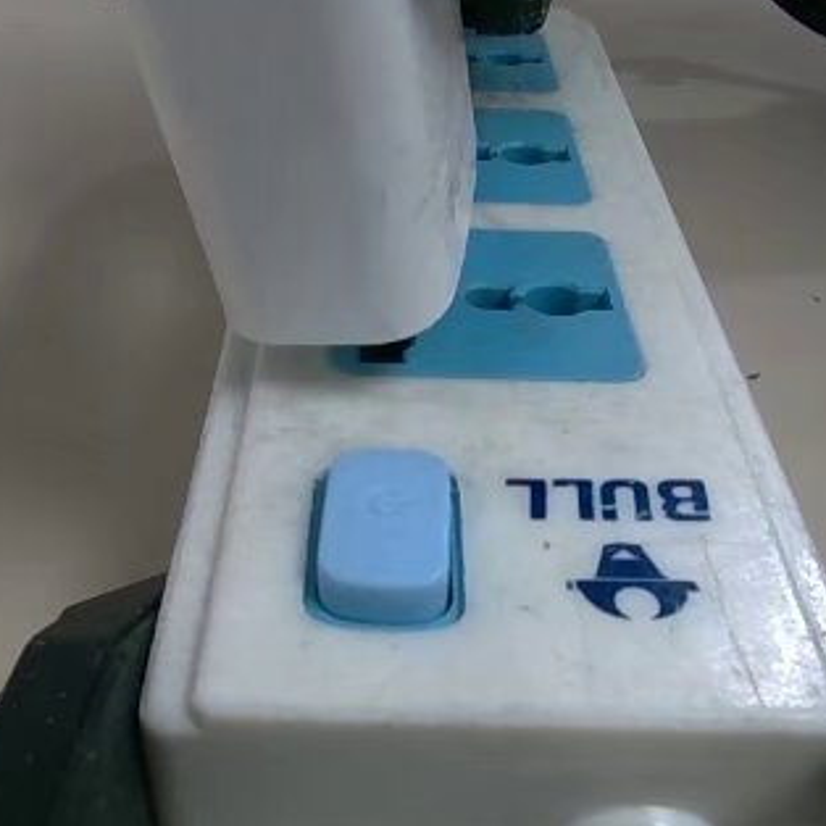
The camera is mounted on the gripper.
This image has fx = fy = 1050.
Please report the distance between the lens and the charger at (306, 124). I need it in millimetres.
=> 78mm
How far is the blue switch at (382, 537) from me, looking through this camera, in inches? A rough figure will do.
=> 3in
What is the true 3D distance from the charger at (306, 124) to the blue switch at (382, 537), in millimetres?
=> 32mm
